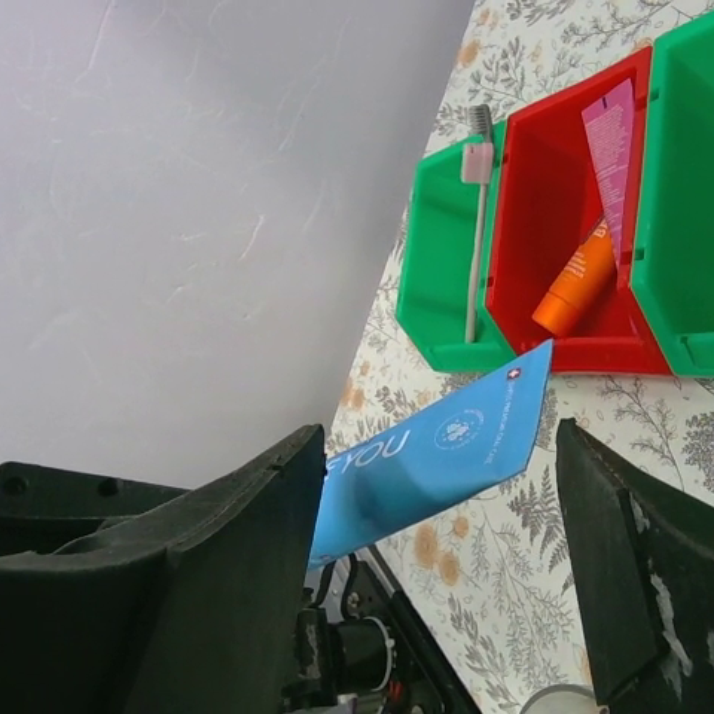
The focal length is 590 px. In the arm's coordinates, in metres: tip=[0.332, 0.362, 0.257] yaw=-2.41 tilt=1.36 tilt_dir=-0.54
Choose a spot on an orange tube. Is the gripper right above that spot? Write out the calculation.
Orange tube: at (588, 271)
Where the gripper would land: (439, 438)
Offset right in the image ≈ -0.105 m (measured parallel to the ground, though from here the point appears right of the landing spot)
Offset up in the image ≈ 0.154 m
Image right, in the arm's axes = (cos(yaw), sin(yaw)) = (cos(-2.41), sin(-2.41)) = (-0.744, -0.668)
Image up, in the arm's axes = (-sin(yaw), cos(yaw)) = (0.668, -0.744)
Move = offset right × image right + offset up × image up = -0.105 × (-0.744, -0.668) + 0.154 × (0.668, -0.744) = (0.181, -0.044) m
Target = tip + move = (0.332, 0.362) + (0.181, -0.044) = (0.513, 0.318) m
Distance to move = √(0.181² + (-0.044)²) = 0.186 m
Lined up (within 0.02 m)? 0.186 ≥ 0.02, so no
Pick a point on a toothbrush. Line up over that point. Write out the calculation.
Toothbrush: at (479, 155)
Where the gripper would land: (439, 438)
Offset right in the image ≈ -0.147 m (measured parallel to the ground, though from here the point appears right of the landing spot)
Offset up in the image ≈ 0.246 m
Image right, in the arm's axes = (cos(yaw), sin(yaw)) = (cos(-2.41), sin(-2.41)) = (-0.744, -0.668)
Image up, in the arm's axes = (-sin(yaw), cos(yaw)) = (0.668, -0.744)
Move = offset right × image right + offset up × image up = -0.147 × (-0.744, -0.668) + 0.246 × (0.668, -0.744) = (0.274, -0.085) m
Target = tip + move = (0.332, 0.362) + (0.274, -0.085) = (0.606, 0.277) m
Distance to move = √(0.274² + (-0.085)²) = 0.287 m
Lined up before the move (within 0.02 m)? 0.287 ≥ 0.02, so no
